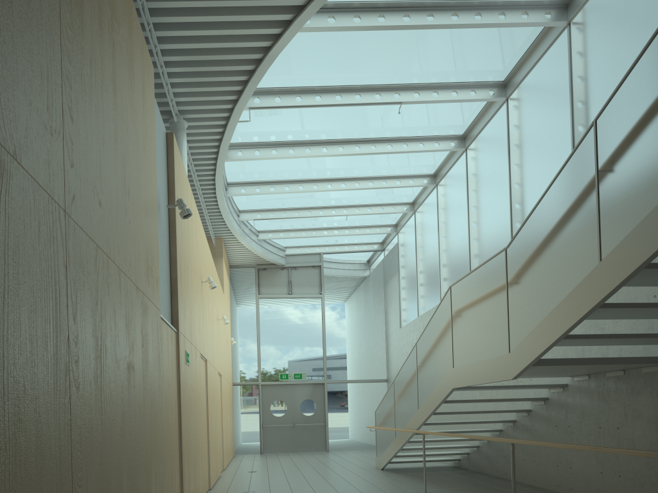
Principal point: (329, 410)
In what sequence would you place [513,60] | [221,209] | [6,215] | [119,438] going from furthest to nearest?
[221,209] > [513,60] > [119,438] > [6,215]

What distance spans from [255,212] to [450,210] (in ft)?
15.4

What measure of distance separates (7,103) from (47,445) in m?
1.20

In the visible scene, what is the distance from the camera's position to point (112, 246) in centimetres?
312

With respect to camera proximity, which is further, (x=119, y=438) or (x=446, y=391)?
(x=446, y=391)

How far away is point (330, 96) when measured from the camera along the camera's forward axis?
8.10 m

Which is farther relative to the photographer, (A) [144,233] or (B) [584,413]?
(B) [584,413]

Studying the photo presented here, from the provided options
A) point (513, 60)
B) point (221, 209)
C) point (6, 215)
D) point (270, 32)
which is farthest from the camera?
point (221, 209)

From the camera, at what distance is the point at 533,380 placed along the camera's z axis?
308 inches

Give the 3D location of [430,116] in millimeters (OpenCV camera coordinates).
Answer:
(1707, -4952, 9209)

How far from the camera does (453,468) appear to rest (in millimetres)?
10702

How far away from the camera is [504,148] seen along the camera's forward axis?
858 cm

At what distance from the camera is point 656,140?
319 cm

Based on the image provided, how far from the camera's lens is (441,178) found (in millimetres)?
11501

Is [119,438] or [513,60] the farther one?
[513,60]

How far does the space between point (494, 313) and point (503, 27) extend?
171 inches

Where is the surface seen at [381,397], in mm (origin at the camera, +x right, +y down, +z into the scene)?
(1616, -373, 16841)

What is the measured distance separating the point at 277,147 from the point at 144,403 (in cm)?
746

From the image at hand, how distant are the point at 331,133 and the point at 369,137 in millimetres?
755

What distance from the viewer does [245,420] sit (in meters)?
16.3

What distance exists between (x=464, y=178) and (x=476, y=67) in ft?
8.09

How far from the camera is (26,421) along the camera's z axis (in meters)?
1.91

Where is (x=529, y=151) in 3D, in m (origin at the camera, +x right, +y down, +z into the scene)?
(2.87, -3.70, 7.80)
